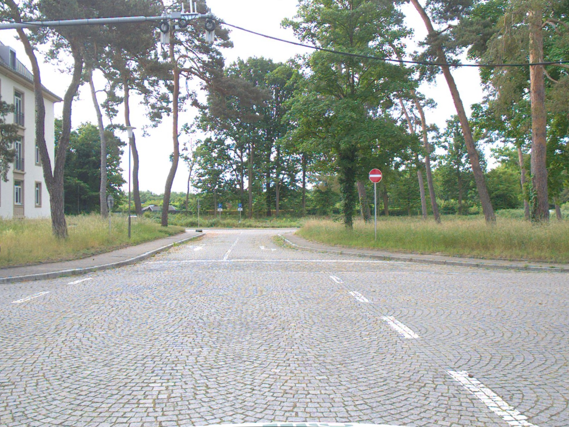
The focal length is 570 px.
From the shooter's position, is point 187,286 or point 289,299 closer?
point 289,299

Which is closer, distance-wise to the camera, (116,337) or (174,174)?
(116,337)

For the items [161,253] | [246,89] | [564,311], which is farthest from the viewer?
[246,89]

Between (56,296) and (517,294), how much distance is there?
863 cm

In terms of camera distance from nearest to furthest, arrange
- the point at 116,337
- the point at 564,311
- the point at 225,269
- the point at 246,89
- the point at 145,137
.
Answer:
the point at 116,337 → the point at 564,311 → the point at 225,269 → the point at 246,89 → the point at 145,137

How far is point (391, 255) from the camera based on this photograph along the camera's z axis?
21.5 m

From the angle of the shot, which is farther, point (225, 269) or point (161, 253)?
point (161, 253)

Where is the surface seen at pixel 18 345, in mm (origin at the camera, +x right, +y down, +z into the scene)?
(-3068, 1454, 6597)

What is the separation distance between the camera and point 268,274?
14.5 metres

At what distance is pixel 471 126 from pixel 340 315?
26270mm

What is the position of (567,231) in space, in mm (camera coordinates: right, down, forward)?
(9434, 587, 19274)

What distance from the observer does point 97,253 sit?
20.9 m

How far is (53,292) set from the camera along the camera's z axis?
11148mm

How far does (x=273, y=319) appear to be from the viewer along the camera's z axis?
826cm

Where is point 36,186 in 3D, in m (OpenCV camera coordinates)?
(-22.13, -2.28, 51.06)

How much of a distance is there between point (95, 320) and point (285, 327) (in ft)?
9.04

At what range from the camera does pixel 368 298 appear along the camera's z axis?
34.4ft

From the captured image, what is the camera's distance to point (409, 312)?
8.89 m

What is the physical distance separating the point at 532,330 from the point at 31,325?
6.69m

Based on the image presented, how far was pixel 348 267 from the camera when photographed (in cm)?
1698

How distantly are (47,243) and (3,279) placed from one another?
25.8 feet

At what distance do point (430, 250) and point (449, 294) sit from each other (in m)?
10.9

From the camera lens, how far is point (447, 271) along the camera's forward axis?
51.7 feet
